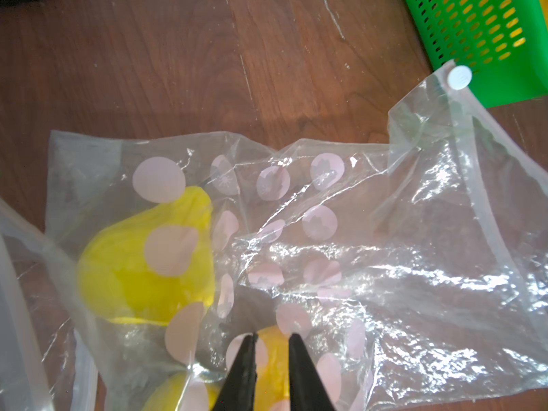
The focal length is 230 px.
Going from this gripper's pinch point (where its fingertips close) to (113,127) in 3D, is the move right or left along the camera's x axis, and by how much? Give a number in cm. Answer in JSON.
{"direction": "left", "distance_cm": 11.7}

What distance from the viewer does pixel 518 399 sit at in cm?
26.2

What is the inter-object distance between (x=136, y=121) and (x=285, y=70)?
130mm

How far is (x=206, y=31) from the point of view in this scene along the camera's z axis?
0.191m

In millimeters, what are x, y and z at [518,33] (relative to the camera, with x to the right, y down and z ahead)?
(187, -123, 179)

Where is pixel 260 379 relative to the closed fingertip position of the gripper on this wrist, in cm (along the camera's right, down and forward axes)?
(-0.8, 3.6, 2.9)

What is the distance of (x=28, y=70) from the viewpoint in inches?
6.18

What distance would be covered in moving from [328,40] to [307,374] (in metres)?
0.251

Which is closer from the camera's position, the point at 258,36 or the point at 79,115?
the point at 79,115

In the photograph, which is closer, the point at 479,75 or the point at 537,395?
the point at 479,75

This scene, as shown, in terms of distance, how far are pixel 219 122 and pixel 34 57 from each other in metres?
0.125

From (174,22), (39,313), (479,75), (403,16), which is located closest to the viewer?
(39,313)

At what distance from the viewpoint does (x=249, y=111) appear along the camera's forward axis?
0.197m

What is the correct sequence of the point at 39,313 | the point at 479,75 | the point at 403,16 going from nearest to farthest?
1. the point at 39,313
2. the point at 479,75
3. the point at 403,16

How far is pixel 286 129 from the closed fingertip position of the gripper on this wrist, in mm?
161

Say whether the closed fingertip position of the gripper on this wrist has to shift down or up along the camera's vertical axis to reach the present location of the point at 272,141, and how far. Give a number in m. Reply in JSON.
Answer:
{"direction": "up", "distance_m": 0.104}

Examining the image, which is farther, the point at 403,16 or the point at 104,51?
the point at 403,16

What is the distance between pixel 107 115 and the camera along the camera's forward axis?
0.552 ft

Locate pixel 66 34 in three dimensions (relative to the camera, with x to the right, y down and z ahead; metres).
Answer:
(-0.145, -0.112, 0.164)

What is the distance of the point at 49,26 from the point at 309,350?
11.30 inches

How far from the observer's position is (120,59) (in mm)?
172

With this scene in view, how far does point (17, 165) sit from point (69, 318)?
101 millimetres

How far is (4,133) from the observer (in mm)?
151

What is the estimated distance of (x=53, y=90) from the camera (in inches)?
6.31

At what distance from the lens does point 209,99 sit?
0.619 feet

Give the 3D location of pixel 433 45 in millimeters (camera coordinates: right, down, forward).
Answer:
(161, -151, 236)
